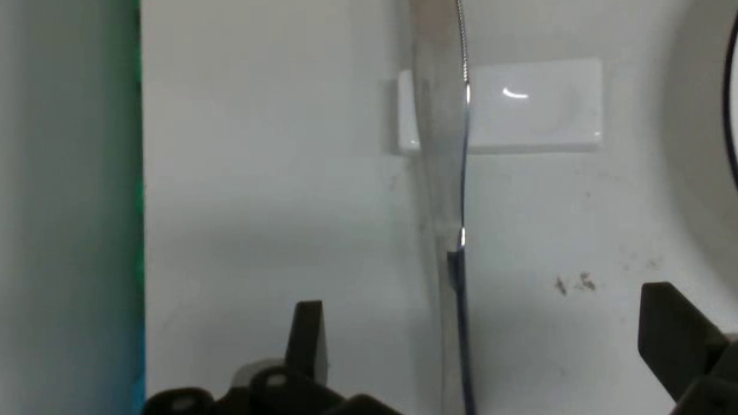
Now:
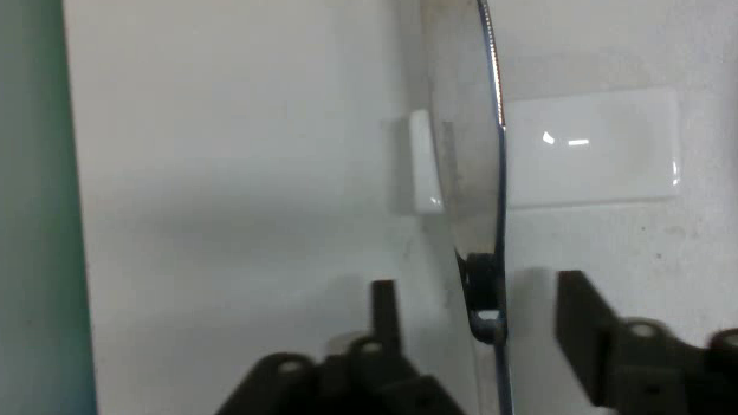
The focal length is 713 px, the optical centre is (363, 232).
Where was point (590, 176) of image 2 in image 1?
[533, 126]
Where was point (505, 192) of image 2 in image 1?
[468, 136]
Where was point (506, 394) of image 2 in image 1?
[463, 299]
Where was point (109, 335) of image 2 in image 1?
[156, 243]
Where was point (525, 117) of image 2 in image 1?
[486, 79]
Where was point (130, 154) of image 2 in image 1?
[181, 100]
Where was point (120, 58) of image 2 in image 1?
[177, 25]
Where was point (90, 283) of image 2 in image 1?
[143, 201]
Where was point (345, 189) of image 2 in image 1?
[347, 134]
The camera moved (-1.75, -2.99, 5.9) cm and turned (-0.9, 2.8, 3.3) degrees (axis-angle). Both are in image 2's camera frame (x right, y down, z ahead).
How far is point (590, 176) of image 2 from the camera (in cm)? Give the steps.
Match in image 1: (533, 126)
Lens distortion: small
Without the rotation = (533, 126) rotated by (0.9, -2.8, -3.3) degrees = (490, 107)
Parallax in x = 490 − 590 = -100 px
Pixels from centre = 490 − 363 = 127 px
Depth = (focal length × move right − pixels from centre × move ahead) / parallax = (713 × (-1.75) − 127 × 5.9) / (-100) = (-1247.75 − 749.3) / (-100) = -1997.05 / (-100) = 20.0 cm
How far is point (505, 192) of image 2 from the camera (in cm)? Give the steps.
Match in image 1: (468, 136)
Lens distortion: small
Without the rotation = (468, 136) rotated by (0.9, -2.8, -3.3) degrees = (427, 120)
Parallax in x = 427 − 505 = -78 px
Pixels from centre = 427 − 363 = 64 px
Depth = (focal length × move right − pixels from centre × move ahead) / parallax = (713 × (-1.75) − 64 × 5.9) / (-78) = (-1247.75 − 377.6) / (-78) = -1625.35 / (-78) = 20.8 cm
